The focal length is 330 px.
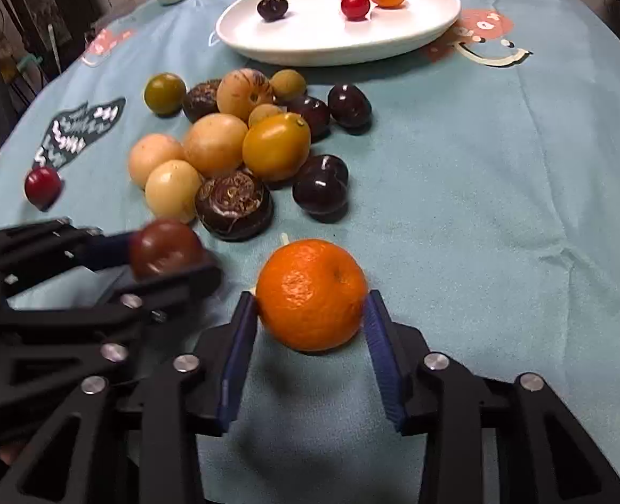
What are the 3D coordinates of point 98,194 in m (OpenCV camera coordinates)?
(-0.174, -0.042, 0.226)

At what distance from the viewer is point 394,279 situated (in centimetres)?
15.0

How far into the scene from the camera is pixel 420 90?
8.39 inches

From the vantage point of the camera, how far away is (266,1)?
0.286 meters

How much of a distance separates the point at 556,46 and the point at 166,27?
0.544 meters

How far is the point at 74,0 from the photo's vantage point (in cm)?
95.1

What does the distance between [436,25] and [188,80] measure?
0.243 metres

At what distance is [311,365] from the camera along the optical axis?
0.137 m

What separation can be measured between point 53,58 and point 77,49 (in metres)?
0.203

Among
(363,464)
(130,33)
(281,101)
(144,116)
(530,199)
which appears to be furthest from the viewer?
(130,33)

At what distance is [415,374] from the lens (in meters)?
0.079

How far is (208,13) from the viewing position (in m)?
0.391

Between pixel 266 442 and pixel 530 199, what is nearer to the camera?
pixel 266 442

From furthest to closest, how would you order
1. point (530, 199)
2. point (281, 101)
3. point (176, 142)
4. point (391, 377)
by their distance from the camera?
1. point (281, 101)
2. point (176, 142)
3. point (530, 199)
4. point (391, 377)

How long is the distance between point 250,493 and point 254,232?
13.1cm

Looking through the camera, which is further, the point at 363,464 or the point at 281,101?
the point at 281,101

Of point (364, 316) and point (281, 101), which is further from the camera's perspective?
point (281, 101)

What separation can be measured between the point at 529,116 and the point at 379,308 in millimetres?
185

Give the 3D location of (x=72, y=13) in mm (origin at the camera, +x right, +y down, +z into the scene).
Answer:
(-1238, -1171, 993)

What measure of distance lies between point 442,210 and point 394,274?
0.045m

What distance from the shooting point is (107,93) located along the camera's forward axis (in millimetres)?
322

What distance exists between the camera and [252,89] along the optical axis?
0.204m

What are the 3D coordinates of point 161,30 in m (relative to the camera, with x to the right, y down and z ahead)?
(-0.241, -0.346, 0.397)
